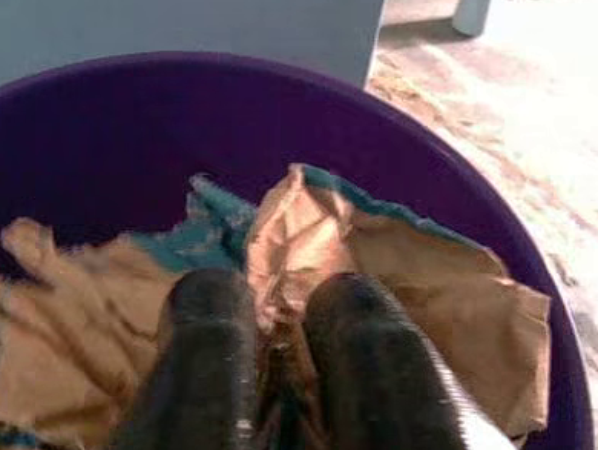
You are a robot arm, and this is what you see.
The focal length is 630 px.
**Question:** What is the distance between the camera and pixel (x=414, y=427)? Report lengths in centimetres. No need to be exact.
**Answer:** In camera coordinates, pixel (x=414, y=427) has a depth of 6 cm.

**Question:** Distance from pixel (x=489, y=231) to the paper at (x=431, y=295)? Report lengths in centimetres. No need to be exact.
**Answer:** The direct distance between the paper at (x=431, y=295) and pixel (x=489, y=231) works out to 15 cm.

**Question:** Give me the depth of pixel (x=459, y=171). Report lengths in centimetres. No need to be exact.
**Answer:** Pixel (x=459, y=171) is at a depth of 27 cm.

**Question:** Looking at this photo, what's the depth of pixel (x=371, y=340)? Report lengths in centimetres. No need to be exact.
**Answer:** The estimated depth of pixel (x=371, y=340) from the camera is 7 cm.

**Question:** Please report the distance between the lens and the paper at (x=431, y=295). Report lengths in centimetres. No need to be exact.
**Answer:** Seen from the camera, the paper at (x=431, y=295) lies at a depth of 12 cm.

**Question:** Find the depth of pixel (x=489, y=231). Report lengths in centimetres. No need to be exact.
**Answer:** As far as I can tell, pixel (x=489, y=231) is 26 cm from the camera.

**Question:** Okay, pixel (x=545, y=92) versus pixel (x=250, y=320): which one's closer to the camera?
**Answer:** Weighing pixel (x=545, y=92) against pixel (x=250, y=320) for camera distance, the nearer is pixel (x=250, y=320).

